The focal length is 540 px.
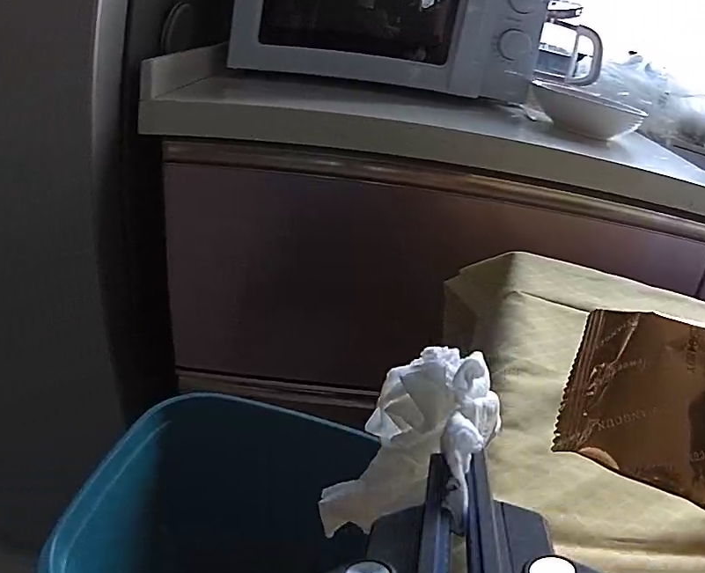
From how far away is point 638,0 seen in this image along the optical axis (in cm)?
105.1

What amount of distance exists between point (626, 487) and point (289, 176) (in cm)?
47.8

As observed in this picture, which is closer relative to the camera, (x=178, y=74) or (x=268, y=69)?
(x=178, y=74)

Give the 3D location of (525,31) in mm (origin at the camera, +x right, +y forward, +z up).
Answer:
(234, 696, 375)

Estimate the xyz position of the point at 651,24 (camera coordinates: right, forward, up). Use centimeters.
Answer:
(69.4, 107.2, 66.8)

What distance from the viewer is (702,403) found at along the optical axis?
0.505 feet

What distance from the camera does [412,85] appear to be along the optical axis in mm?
730

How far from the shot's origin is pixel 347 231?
24.75 inches

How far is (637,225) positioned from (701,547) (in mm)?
494

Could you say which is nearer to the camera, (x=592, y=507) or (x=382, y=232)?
(x=592, y=507)

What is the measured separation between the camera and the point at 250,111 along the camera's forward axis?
568 millimetres

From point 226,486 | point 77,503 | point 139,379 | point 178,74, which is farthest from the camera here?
point 139,379

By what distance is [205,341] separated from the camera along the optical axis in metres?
0.713

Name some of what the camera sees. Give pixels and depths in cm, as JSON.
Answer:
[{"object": "crumpled white tissue", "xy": [438, 398], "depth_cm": 12.8}, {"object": "microwave", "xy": [387, 4], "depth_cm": 68.5}, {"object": "bag", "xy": [690, 413], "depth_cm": 15.3}, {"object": "teal trash bin", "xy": [184, 491], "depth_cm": 35.4}, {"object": "counter", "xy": [448, 140], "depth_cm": 57.5}]

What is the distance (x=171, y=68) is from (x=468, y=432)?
2.026 ft

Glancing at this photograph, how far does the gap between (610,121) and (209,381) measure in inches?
26.73

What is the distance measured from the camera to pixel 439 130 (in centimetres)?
57.1

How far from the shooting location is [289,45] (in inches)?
28.48
